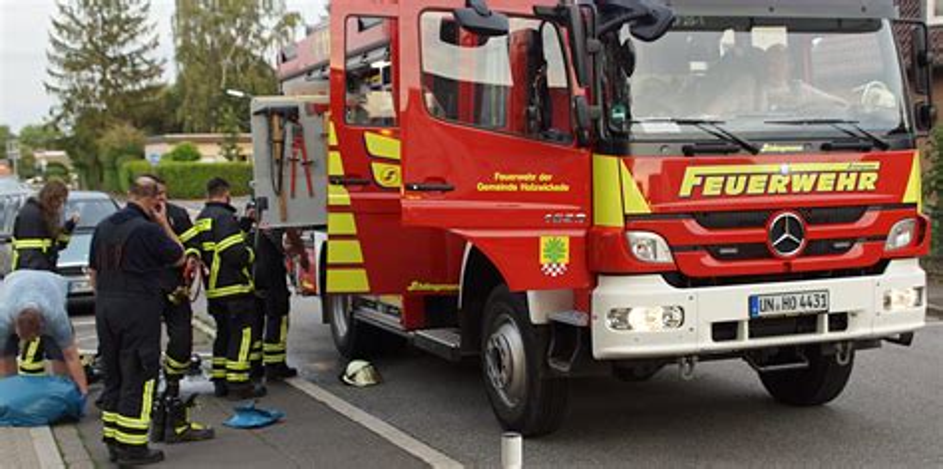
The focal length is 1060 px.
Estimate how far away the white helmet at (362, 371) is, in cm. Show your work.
Endpoints: (339, 376), (379, 376)
Actual size ≈ 32.8 cm
Size in pixels = 379 - 339 = 40 px
Distance from the camera = focal length * actual size / size in pixels = 1060 * 32.8 / 40 = 869.2 cm
